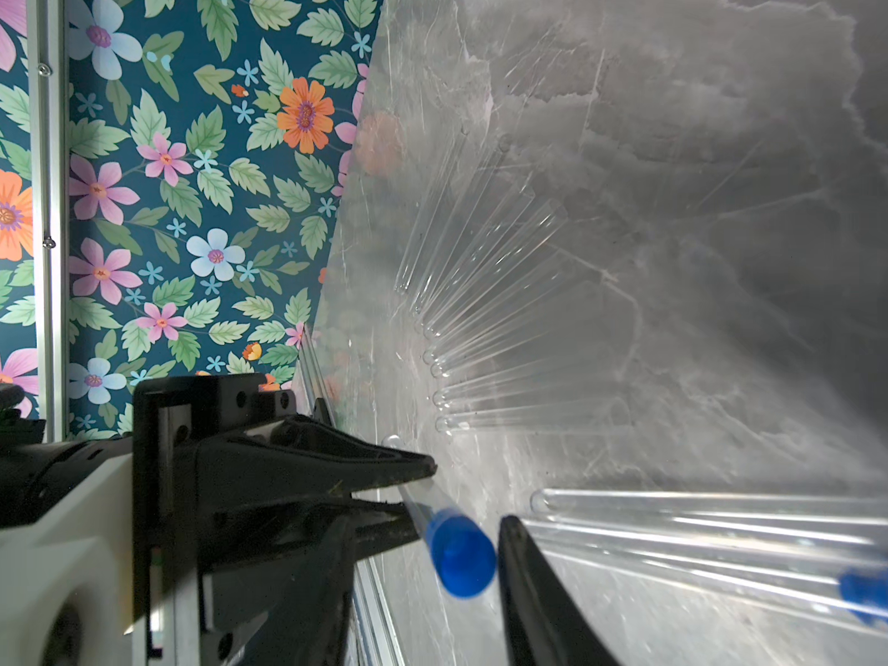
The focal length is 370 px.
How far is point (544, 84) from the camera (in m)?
0.23
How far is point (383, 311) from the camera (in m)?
0.42
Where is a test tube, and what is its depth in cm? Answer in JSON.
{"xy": [462, 551], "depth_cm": 9.4}
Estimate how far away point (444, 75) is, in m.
0.35
